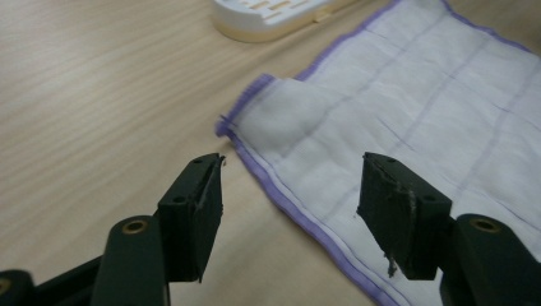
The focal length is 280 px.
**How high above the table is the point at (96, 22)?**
approx. 0 millimetres

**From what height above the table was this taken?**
approx. 145 millimetres

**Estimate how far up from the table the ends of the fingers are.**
approx. 45 millimetres

